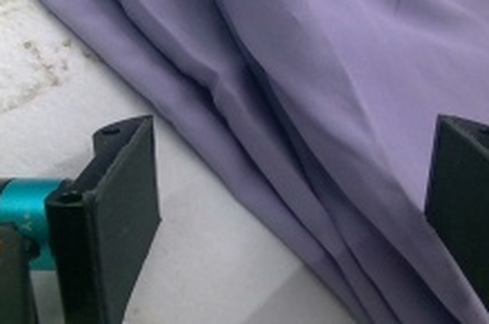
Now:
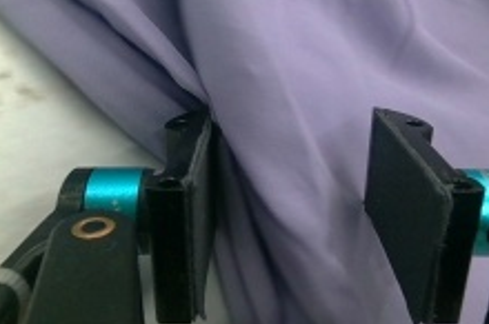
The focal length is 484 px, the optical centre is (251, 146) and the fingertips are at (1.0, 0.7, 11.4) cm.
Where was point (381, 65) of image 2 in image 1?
[386, 10]
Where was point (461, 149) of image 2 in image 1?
[461, 74]
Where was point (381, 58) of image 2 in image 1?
[386, 4]
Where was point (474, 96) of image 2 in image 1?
[466, 32]
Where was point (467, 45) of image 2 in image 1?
out of view
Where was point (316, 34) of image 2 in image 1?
out of view
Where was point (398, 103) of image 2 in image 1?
[408, 42]
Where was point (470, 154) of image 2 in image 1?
[468, 77]
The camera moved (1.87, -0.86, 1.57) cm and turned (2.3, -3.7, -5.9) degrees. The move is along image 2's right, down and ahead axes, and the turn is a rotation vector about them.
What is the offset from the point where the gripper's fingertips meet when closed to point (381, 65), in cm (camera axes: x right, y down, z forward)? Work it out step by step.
In image 1: (386, 10)
Lens distortion: small
Corrected for the turn = (386, 10) rotated by (-2.3, 3.7, 5.9) degrees = (431, 44)
Parallax in x = 431 - 381 = 50 px
Pixels from centre = 431 - 251 = 180 px
Depth = (focal length * move right - pixels from centre * move ahead) / parallax = (484 * 1.87 - 180 * 1.57) / 50 = (905.08 - 282.6) / 50 = 622.48 / 50 = 12.4 cm
Right of the camera = (x - centre x) * depth / focal length = (381 - 251) * 12.4 / 484 = 3.3 cm
Down from the camera = (y - centre y) * depth / focal length = (65 - 146) * 12.4 / 484 = -2.1 cm
Offset = (right, down, depth) - fingertips = (3.3, -2.1, 12.4) - (1.0, 0.7, 11.4) = (2.3, -2.8, 1.0) cm
Between the fingers? no
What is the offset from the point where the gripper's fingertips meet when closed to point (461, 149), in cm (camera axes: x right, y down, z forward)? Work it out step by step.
In image 1: (461, 74)
Lens distortion: small
Corrected for the turn = (461, 74) rotated by (-2.3, 3.7, 5.9) degrees = (504, 116)
Parallax in x = 504 - 461 = 43 px
Pixels from centre = 504 - 251 = 253 px
Depth = (focal length * move right - pixels from centre * move ahead) / parallax = (484 * 1.87 - 253 * 1.57) / 43 = (905.08 - 397.21) / 43 = 507.87 / 43 = 11.8 cm
Right of the camera = (x - centre x) * depth / focal length = (461 - 251) * 11.8 / 484 = 5.1 cm
Down from the camera = (y - centre y) * depth / focal length = (149 - 146) * 11.8 / 484 = 0.1 cm
Offset = (right, down, depth) - fingertips = (5.1, 0.1, 11.8) - (1.0, 0.7, 11.4) = (4.1, -0.6, 0.4) cm
Between the fingers? maybe
